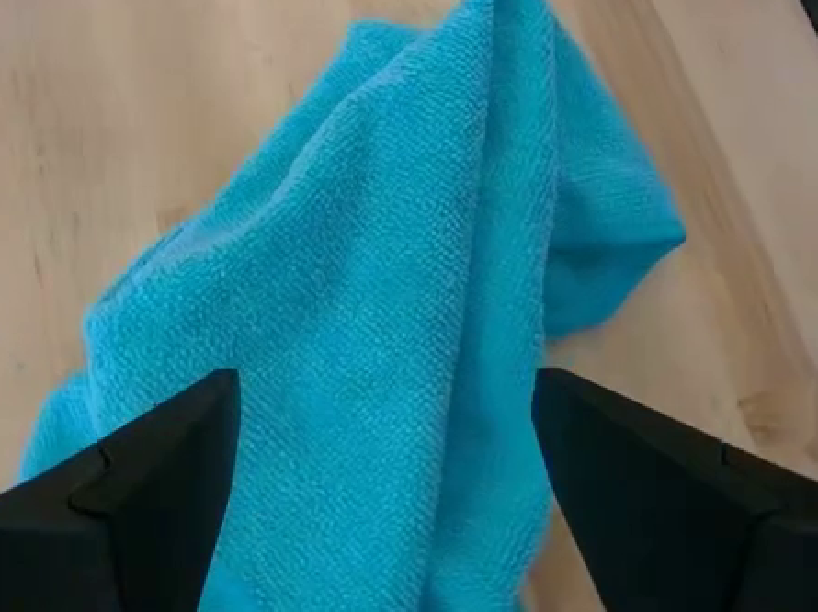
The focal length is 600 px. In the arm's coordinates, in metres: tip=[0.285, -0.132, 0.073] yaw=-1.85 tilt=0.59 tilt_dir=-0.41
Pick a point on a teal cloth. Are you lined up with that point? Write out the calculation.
Teal cloth: at (388, 320)
Going straight down, the gripper lands at: (361, 402)
Error right in the picture ≈ 0.007 m
Error up in the picture ≈ 0.021 m
Picture right, in the arm's axes = (cos(yaw), sin(yaw)) = (cos(-1.85), sin(-1.85)) = (-0.276, -0.961)
Picture up, in the arm's axes = (-sin(yaw), cos(yaw)) = (0.961, -0.276)
Move = error right * picture right + error up * picture up = 0.007 * (-0.276, -0.961) + 0.021 * (0.961, -0.276) = (0.018, -0.013) m
New position = tip + move = (0.285, -0.132) + (0.018, -0.013) = (0.303, -0.145) m
Distance to move = sqrt(0.018^2 + (-0.013)^2) = 0.022 m
Lined up (within 0.02 m)? 0.022 >= 0.02, so no
